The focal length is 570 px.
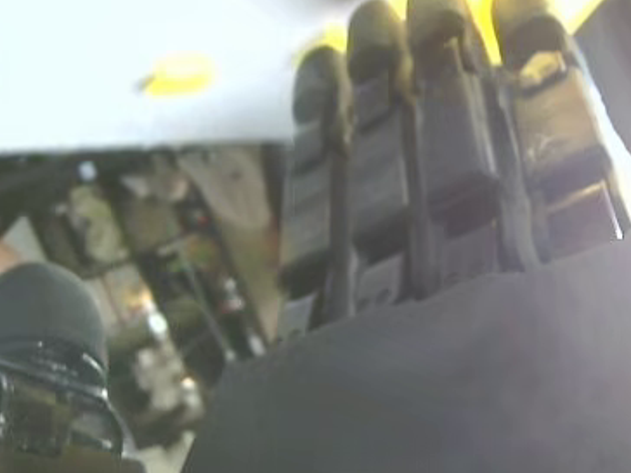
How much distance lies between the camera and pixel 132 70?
32.3cm

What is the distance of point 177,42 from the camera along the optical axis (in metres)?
0.31

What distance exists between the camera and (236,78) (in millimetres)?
411

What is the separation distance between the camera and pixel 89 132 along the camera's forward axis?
38.9 cm

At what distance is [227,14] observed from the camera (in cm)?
30.5

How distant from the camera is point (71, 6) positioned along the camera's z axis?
0.785 feet

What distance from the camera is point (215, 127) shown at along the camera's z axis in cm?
50.8
